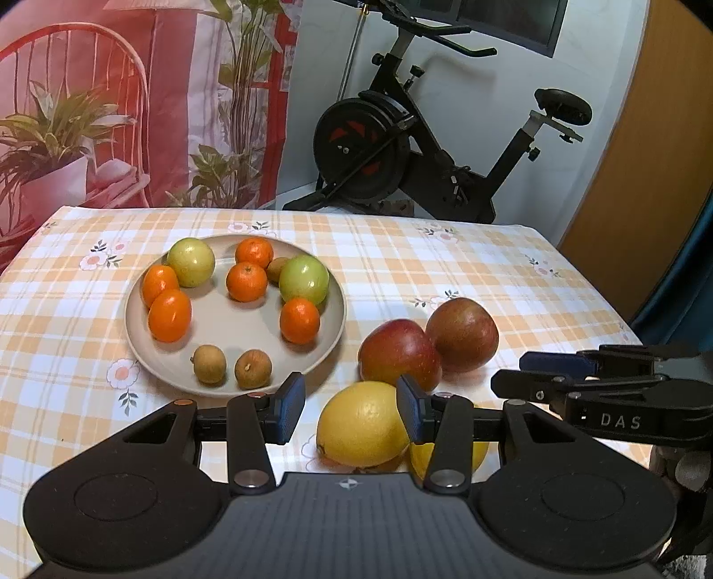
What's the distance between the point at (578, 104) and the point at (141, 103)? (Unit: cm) 113.4 cm
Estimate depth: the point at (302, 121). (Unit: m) 1.364 m
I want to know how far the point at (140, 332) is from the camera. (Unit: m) 0.238 m
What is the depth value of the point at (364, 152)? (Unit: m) 1.290 m
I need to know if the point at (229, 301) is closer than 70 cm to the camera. yes
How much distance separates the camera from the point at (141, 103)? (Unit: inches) 17.9 in
